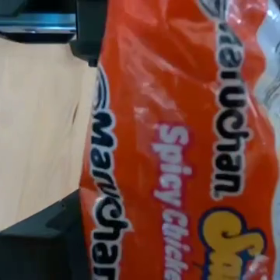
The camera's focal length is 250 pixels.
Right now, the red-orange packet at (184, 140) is 5.2 centimetres from the gripper tips.
